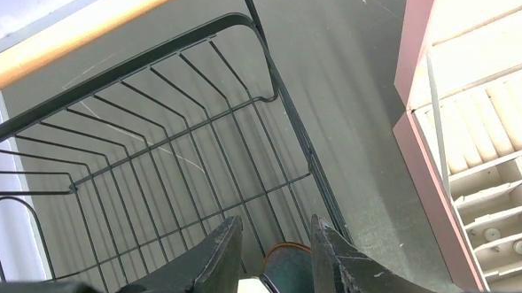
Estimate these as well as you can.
Operator: Camera view: the dish rack at column 166, row 144 left or right of the gripper?
Robot: left
Operator: if the hand moves 40 cm straight ahead, does it still fall short of the dish rack at column 166, row 144
Answer yes or no.
Robot: No
